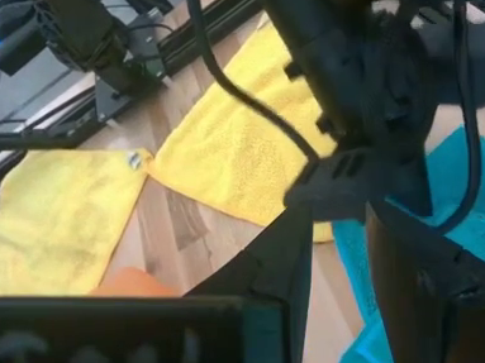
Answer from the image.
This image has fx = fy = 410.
Input: Give the lateral move that would center the gripper on the yellow towel at pixel (228, 161). In centimeters, please. Tell me briefly.
Output: Looks like 9 centimetres to the left.
Input: Approach-axis distance from fingertips to the yellow towel at pixel (228, 161), please. In centimeters, please. Tell me briefly.
Output: Approx. 33 centimetres.
